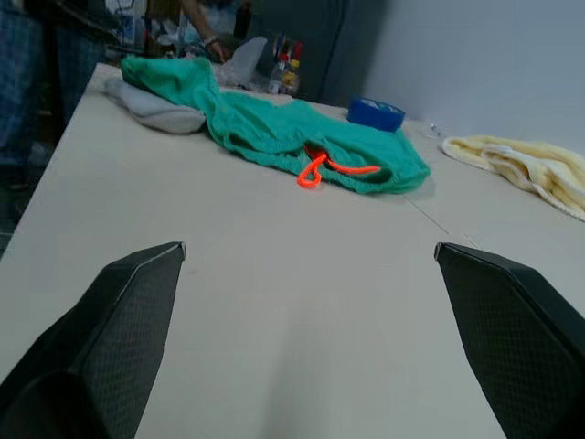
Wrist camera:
Camera-to-surface at x=440, y=158 range? -> about 28.2 inches
Camera-to-surface at x=522, y=308 range? -> about 2.6 inches
Camera-to-surface at x=125, y=133 range? -> about 16.9 inches
Camera-to-surface at x=63, y=165 range? -> about 12.9 inches
Camera-to-surface at x=376, y=212 range? -> about 15.9 inches
